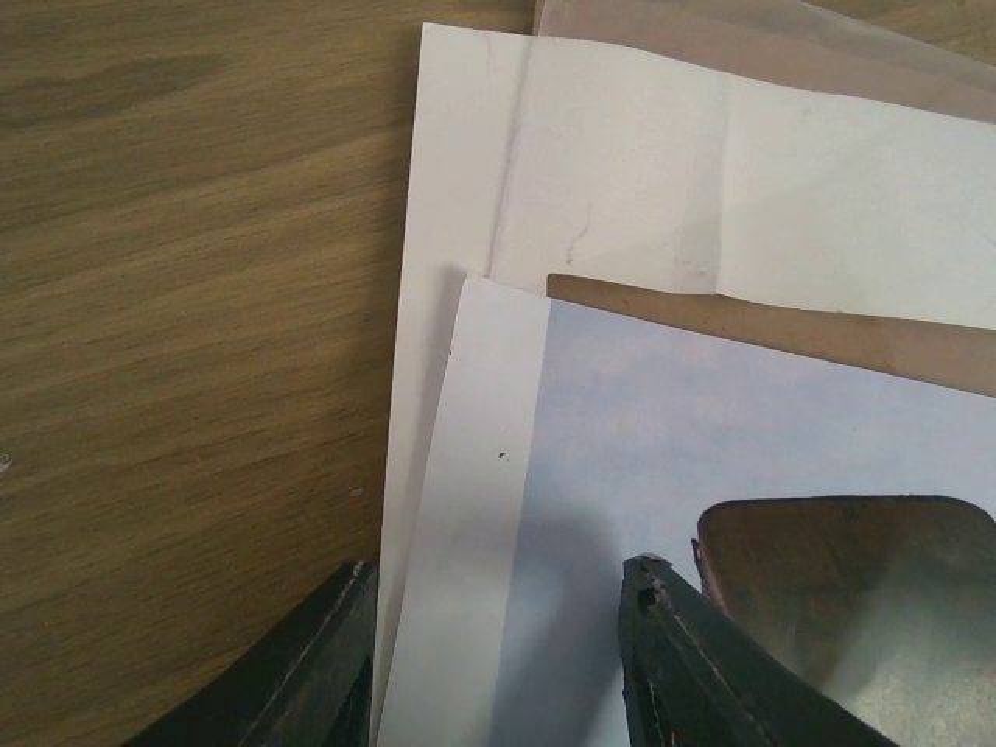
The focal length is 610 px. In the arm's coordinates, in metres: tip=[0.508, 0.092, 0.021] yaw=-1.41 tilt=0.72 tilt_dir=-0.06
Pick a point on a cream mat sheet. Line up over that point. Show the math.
Cream mat sheet: pixel (623, 171)
Going straight down, the gripper lands at: (498, 598)
Offset right in the image ~ 0.026 m
Offset up in the image ~ 0.079 m
Image right, in the arm's axes = (cos(yaw), sin(yaw)) = (cos(-1.41), sin(-1.41)) = (0.160, -0.987)
Image up, in the arm's axes = (-sin(yaw), cos(yaw)) = (0.987, 0.160)
Move = offset right * image right + offset up * image up = 0.026 * (0.160, -0.987) + 0.079 * (0.987, 0.160) = (0.082, -0.013) m
Target = tip + move = (0.508, 0.092) + (0.082, -0.013) = (0.590, 0.079) m
Distance to move = sqrt(0.082**2 + (-0.013)**2) = 0.083 m
Lined up to begin with (within 0.02 m)? 0.083 >= 0.02, so no
